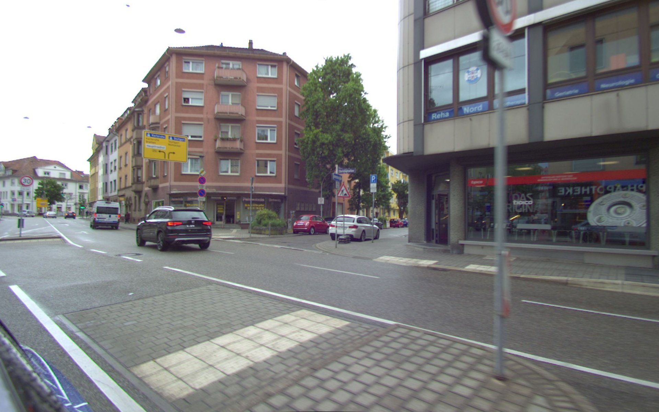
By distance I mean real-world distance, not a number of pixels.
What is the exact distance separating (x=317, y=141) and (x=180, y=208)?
14474 mm

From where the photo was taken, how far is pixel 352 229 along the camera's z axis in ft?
59.7

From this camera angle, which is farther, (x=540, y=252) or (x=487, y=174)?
(x=487, y=174)

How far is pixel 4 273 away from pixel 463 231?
1450 centimetres

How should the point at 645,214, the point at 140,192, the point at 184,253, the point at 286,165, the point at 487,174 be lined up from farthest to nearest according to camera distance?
the point at 140,192 > the point at 286,165 > the point at 487,174 > the point at 184,253 > the point at 645,214

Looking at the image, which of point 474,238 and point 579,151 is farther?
point 474,238

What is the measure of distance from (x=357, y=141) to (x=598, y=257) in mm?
24853

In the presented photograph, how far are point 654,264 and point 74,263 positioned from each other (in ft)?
57.1

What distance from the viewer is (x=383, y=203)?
51.2 m

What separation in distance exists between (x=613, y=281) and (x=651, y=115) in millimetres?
3925

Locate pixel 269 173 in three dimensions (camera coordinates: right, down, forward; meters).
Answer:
(-5.43, -3.00, 34.08)

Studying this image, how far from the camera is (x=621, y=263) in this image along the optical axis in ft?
30.9

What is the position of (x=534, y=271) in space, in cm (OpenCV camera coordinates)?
(594, 183, 967)

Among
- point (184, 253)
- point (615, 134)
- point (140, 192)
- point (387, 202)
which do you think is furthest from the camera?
point (387, 202)

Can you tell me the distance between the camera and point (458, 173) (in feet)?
40.2

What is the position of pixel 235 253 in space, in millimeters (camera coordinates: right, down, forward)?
(-3836, 2034, 14867)

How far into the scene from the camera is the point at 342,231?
60.2 feet

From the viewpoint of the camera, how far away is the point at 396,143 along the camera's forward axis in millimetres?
13002

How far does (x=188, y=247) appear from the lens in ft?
37.9

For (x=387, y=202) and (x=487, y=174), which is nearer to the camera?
(x=487, y=174)

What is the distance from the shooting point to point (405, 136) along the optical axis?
12452 millimetres

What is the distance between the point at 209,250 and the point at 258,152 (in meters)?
22.7

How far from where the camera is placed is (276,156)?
111 ft
